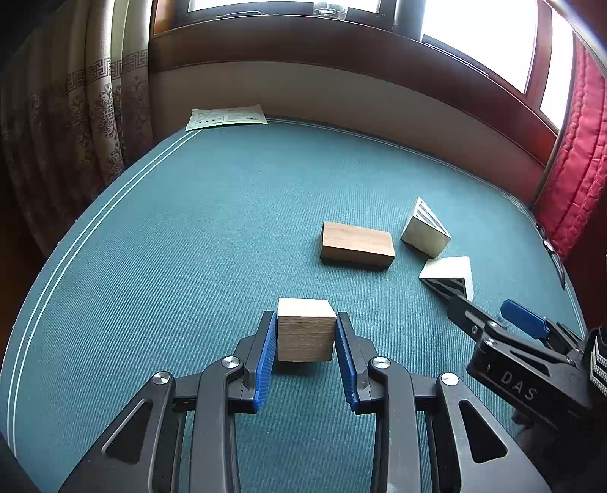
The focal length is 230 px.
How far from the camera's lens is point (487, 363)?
7.5cm

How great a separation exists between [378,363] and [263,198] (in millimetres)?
185

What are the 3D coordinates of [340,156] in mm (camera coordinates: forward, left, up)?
(306, -51, 141)

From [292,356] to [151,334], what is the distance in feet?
0.30

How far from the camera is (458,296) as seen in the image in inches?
5.33

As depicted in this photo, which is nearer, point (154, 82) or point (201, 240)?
point (201, 240)

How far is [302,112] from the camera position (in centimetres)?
41.9

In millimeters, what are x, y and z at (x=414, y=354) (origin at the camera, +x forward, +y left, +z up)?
(136, -75, -67)

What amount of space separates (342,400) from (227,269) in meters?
0.12

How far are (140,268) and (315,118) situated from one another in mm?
430

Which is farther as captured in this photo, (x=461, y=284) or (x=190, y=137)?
(x=190, y=137)

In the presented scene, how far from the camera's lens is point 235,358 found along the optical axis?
0.08 meters

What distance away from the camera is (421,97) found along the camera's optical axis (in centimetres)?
35.0

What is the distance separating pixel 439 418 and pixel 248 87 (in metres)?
0.56

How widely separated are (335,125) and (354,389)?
1.491ft

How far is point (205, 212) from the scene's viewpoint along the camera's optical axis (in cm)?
19.8

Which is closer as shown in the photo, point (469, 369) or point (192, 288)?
point (469, 369)

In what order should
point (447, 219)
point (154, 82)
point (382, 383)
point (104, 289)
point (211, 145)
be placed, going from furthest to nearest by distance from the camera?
point (154, 82), point (211, 145), point (447, 219), point (104, 289), point (382, 383)

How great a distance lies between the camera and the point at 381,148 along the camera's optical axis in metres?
0.36

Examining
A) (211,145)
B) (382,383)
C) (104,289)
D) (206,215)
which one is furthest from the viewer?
(211,145)

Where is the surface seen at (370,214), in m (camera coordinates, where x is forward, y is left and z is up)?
(0.227, -0.068, 0.042)

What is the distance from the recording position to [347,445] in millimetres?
95

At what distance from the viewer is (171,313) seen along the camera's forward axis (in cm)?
13.2
